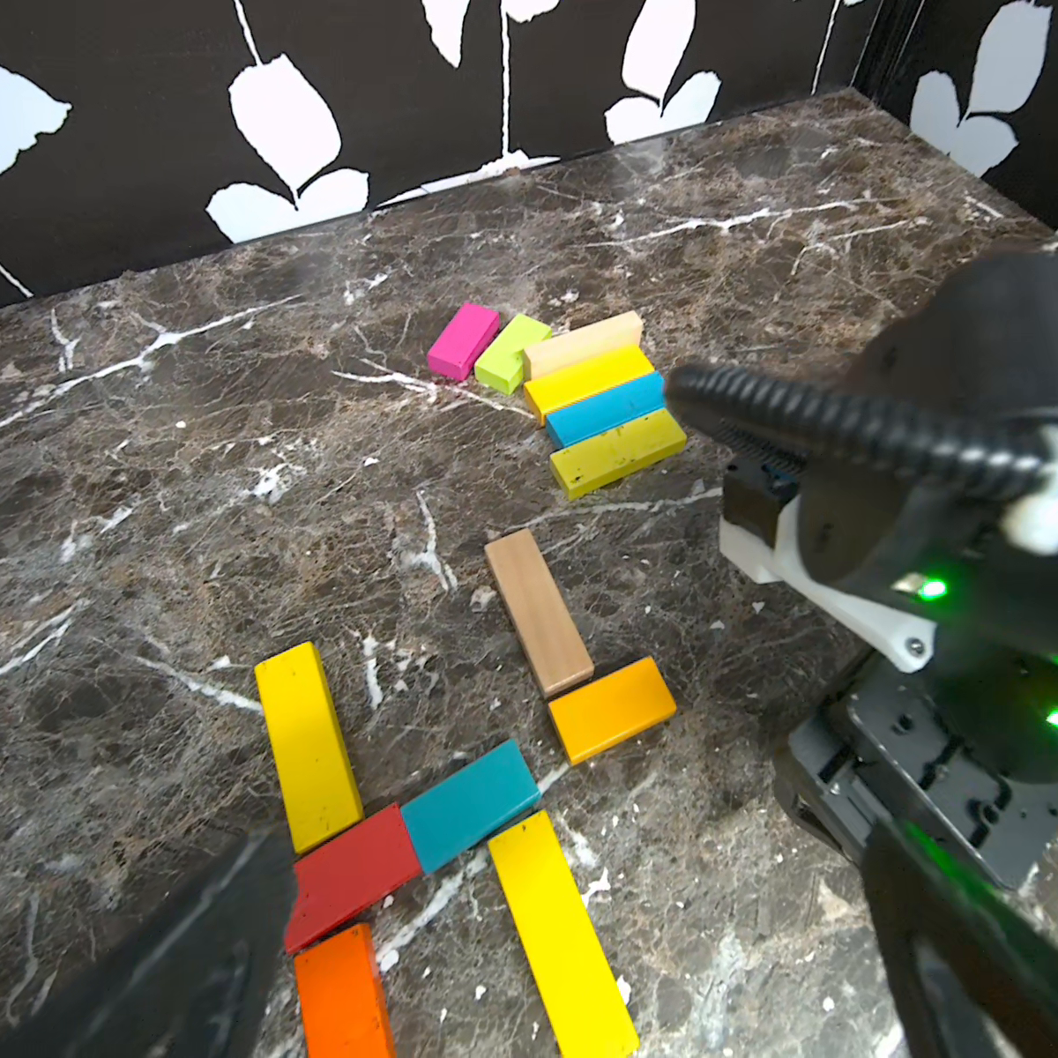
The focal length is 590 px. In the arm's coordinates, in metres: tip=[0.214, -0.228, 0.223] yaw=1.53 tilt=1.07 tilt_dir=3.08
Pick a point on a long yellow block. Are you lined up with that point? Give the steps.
Long yellow block: pixel (551, 916)
Going straight down, the gripper lands at: (549, 910)
Gap right in the image ≈ 0.001 m
Gap up in the image ≈ -0.002 m
Image right, in the arm's axes = (cos(yaw), sin(yaw)) = (cos(1.53), sin(1.53)) = (0.041, 0.999)
Image up, in the arm's axes = (-sin(yaw), cos(yaw)) = (-0.999, 0.041)
Move = gap right × image right + gap up × image up = 0.001 × (0.041, 0.999) + (-0.002) × (-0.999, 0.041) = (0.002, 0.001) m
Goal = tip + move = (0.214, -0.228) + (0.002, 0.001) = (0.216, -0.227) m
Length of the move = √(0.002² + 0.001²) = 0.002 m
Lined up (within 0.02 m)? 0.002 < 0.02, so yes
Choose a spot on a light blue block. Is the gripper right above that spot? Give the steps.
Light blue block: pixel (487, 795)
Going straight down, the gripper lands at: (549, 910)
Gap right in the image ≈ -0.030 m
Gap up in the image ≈ 0.043 m
Image right, in the arm's axes = (cos(yaw), sin(yaw)) = (cos(1.53), sin(1.53)) = (0.041, 0.999)
Image up, in the arm's axes = (-sin(yaw), cos(yaw)) = (-0.999, 0.041)
Move = gap right × image right + gap up × image up = -0.030 × (0.041, 0.999) + 0.043 × (-0.999, 0.041) = (-0.044, -0.028) m
Goal = tip + move = (0.214, -0.228) + (-0.044, -0.028) = (0.170, -0.256) m
Length of the move = √((-0.044)² + (-0.028)²) = 0.052 m
Lined up (within 0.02 m)? 0.052 ≥ 0.02, so no
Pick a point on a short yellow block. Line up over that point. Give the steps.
Short yellow block: pixel (615, 707)
Going straight down, the gripper lands at: (549, 910)
Gap right in the image ≈ 0.033 m
Gap up in the image ≈ 0.081 m
Image right, in the arm's axes = (cos(yaw), sin(yaw)) = (cos(1.53), sin(1.53)) = (0.041, 0.999)
Image up, in the arm's axes = (-sin(yaw), cos(yaw)) = (-0.999, 0.041)
Move = gap right × image right + gap up × image up = 0.033 × (0.041, 0.999) + 0.081 × (-0.999, 0.041) = (-0.080, 0.036) m
Goal = tip + move = (0.214, -0.228) + (-0.080, 0.036) = (0.134, -0.192) m
Length of the move = √((-0.080)² + 0.036²) = 0.088 m
Lined up before moving (within 0.02 m)? 0.088 ≥ 0.02, so no
